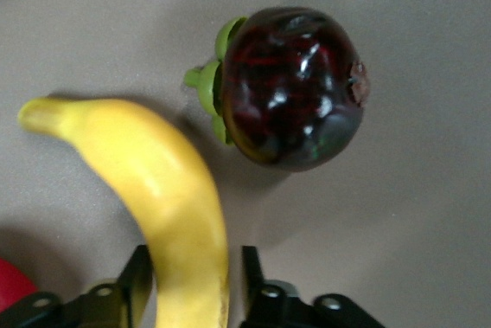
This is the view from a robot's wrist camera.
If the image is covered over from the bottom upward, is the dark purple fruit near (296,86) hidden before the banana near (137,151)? no
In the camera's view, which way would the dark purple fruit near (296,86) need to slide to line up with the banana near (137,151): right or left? left
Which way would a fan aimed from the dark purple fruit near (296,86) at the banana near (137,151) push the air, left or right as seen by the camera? left
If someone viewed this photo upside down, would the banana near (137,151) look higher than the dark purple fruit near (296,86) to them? yes
